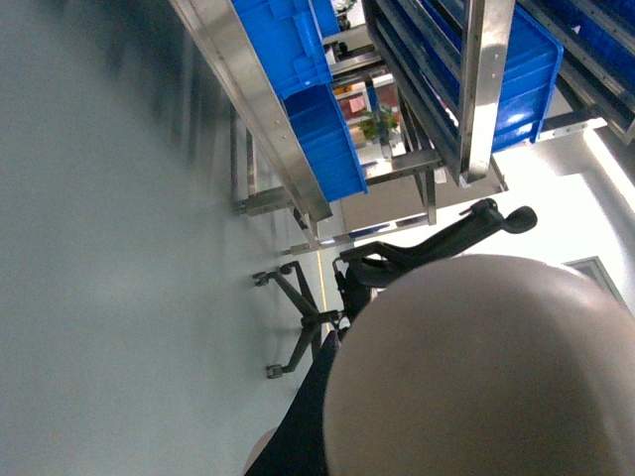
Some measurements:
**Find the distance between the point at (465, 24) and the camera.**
88.8 cm

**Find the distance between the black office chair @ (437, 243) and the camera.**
176.9 cm

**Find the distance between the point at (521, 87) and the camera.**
112.6 cm

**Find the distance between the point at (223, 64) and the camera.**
88.9 cm

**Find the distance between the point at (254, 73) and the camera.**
92.3 cm

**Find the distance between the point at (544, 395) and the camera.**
6.7 cm

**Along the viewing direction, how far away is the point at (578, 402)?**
6.6 cm

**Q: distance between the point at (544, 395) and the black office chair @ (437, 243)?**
176.1 cm

